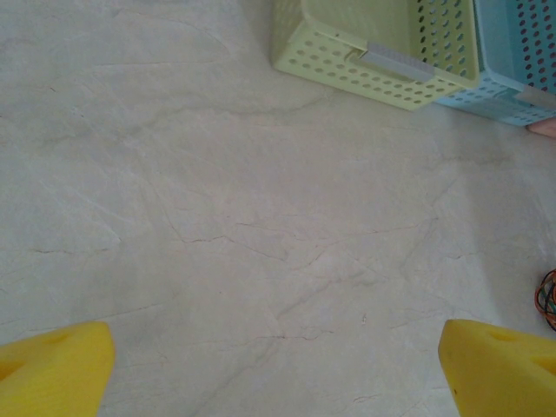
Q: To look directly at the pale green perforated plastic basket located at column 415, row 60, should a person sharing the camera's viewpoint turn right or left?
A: Right.
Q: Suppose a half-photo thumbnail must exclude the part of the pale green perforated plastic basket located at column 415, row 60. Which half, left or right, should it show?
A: Left.
